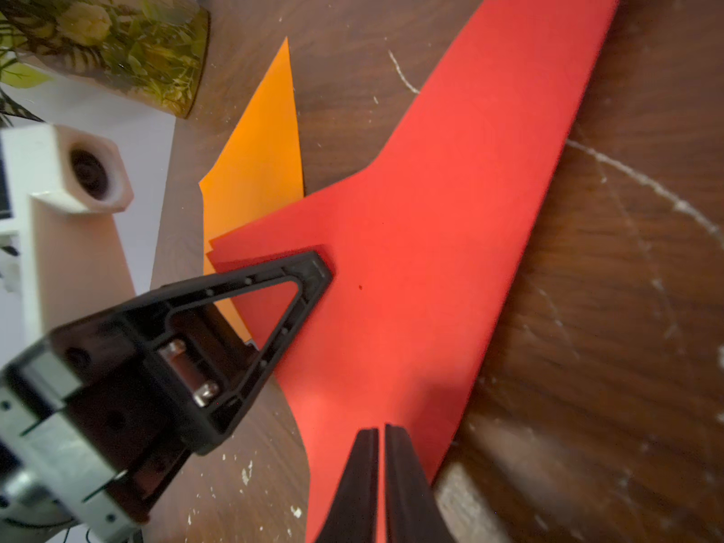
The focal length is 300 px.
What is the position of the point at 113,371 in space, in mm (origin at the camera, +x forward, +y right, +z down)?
(107, -86, 32)

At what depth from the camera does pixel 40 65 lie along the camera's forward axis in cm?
36.1

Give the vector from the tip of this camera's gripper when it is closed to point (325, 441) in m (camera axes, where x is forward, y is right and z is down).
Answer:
(0.044, -0.019, 0.022)

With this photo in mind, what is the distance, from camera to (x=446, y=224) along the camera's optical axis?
103 mm

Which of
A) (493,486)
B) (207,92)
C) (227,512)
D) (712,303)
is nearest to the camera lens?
(712,303)

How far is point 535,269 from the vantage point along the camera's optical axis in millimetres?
87

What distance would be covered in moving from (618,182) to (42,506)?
0.229 m

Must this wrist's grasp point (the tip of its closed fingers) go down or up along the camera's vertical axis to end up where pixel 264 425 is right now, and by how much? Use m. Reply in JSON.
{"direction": "down", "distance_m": 0.039}

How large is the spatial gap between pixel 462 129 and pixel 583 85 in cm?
3.3

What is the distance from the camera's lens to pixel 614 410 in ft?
0.233

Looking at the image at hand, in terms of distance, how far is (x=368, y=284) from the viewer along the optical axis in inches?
5.02

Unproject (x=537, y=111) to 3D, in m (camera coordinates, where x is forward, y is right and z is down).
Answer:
(0.084, 0.049, -0.042)

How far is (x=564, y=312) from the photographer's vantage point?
0.081m

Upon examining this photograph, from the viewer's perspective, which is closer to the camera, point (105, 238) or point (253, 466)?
point (105, 238)

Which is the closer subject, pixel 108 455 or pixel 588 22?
pixel 588 22

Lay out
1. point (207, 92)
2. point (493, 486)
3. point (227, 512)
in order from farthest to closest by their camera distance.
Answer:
point (207, 92)
point (227, 512)
point (493, 486)

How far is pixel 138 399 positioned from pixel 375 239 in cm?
10.9

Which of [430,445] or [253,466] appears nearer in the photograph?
[430,445]

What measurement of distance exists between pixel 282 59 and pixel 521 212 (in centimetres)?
22.0

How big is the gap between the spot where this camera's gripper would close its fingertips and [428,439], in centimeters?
2.2

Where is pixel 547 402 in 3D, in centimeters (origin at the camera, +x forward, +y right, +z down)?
(8.1, 5.0, 3.3)

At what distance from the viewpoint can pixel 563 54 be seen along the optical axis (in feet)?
0.264

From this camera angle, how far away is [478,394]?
3.75 inches

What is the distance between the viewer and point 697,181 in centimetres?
6.5

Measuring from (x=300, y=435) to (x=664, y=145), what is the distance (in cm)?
17.6

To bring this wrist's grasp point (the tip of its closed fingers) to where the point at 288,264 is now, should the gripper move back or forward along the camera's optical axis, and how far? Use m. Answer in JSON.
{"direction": "forward", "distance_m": 0.037}

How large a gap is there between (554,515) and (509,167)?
0.088 metres
